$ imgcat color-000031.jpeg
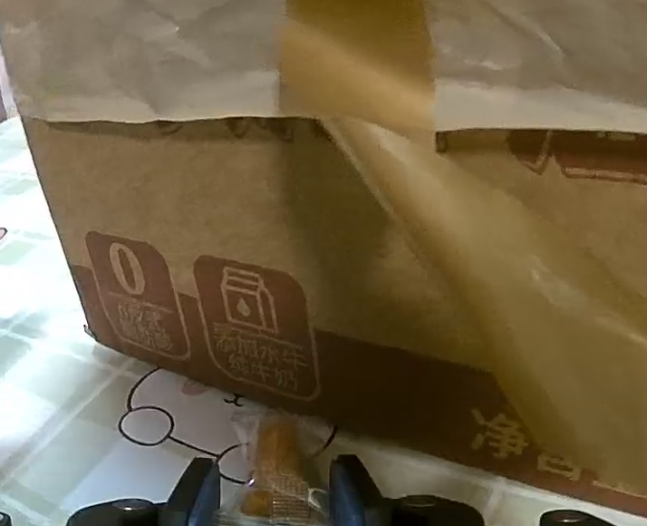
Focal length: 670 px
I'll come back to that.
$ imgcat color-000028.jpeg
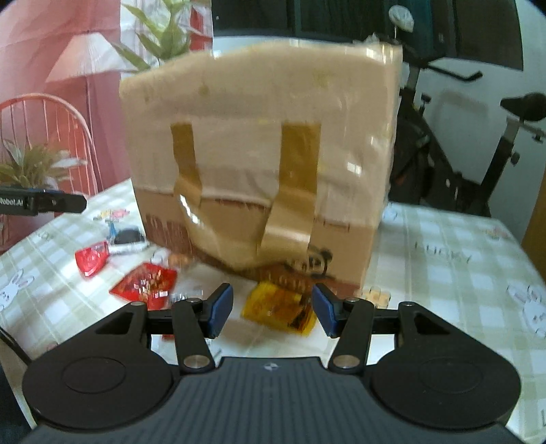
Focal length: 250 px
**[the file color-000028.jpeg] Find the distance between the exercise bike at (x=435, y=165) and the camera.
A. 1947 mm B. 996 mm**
B

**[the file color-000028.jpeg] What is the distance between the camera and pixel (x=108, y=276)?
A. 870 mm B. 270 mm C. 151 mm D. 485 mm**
B

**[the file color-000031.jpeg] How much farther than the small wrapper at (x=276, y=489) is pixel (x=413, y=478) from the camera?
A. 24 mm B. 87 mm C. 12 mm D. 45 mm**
A

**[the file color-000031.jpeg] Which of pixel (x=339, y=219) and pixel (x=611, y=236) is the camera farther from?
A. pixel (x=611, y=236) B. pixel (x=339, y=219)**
B

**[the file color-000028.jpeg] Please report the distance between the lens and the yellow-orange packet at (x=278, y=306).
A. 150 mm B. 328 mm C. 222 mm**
C

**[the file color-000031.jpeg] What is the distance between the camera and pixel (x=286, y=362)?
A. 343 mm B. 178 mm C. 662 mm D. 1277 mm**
B

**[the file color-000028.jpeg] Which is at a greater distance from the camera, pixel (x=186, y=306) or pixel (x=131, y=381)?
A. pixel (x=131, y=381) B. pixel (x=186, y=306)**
B

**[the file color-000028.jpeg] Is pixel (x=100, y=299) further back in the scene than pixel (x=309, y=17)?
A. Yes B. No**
B

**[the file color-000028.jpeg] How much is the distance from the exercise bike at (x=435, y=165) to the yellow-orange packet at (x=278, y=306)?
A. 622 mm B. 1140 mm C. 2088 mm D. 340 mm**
B

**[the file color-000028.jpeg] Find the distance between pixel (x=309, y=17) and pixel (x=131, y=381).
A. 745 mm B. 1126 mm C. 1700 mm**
C

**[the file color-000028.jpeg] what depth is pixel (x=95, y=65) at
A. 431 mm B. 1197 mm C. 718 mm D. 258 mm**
A

